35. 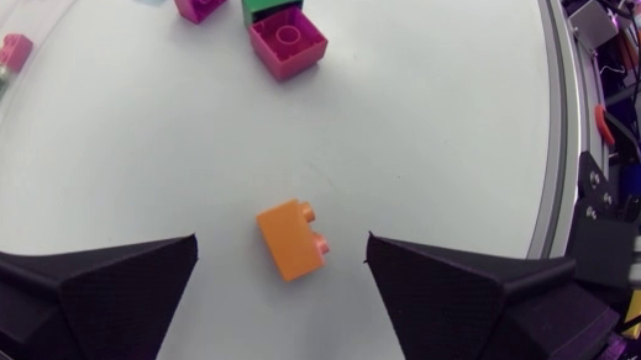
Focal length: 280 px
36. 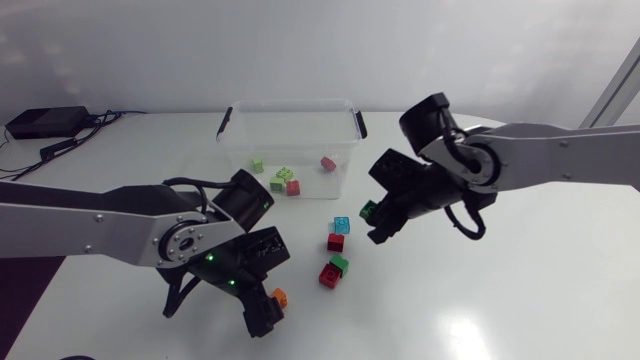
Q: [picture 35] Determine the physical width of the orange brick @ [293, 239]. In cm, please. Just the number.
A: 2.0
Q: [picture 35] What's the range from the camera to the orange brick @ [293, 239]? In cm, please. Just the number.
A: 11.5
